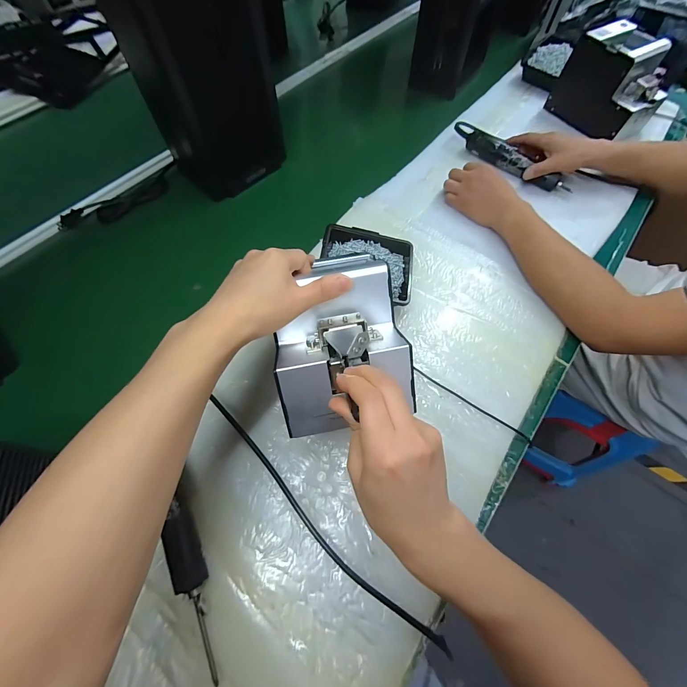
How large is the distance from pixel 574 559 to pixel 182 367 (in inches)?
51.76

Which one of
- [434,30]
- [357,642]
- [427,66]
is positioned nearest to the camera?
[357,642]

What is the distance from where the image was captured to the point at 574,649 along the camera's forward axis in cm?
23.9

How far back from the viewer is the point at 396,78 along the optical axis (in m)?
1.280

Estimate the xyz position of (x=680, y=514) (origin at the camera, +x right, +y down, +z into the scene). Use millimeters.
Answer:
(1129, 573, 1089)

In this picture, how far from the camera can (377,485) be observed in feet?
0.714

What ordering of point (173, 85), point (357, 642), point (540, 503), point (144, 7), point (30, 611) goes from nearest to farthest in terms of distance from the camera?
point (30, 611) < point (357, 642) < point (144, 7) < point (173, 85) < point (540, 503)

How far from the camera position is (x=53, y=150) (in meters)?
0.843

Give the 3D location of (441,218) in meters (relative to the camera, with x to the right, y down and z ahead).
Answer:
(0.180, -0.231, 0.599)

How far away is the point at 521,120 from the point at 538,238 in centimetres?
45.0

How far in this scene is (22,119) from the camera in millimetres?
806

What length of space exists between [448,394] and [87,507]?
39.7cm

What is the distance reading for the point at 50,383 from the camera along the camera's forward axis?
20.29 inches

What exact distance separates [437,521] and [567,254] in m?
0.446

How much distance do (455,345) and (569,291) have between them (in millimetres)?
189

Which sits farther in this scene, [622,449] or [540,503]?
[540,503]

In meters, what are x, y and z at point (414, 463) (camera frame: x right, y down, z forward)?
(0.046, 0.078, 0.212)

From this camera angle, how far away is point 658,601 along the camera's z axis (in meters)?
1.088

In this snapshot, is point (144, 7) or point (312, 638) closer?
point (312, 638)

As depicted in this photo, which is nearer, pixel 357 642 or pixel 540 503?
pixel 357 642

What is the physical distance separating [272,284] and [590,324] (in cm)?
46.2

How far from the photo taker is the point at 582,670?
231 mm

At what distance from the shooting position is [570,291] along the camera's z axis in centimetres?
48.5
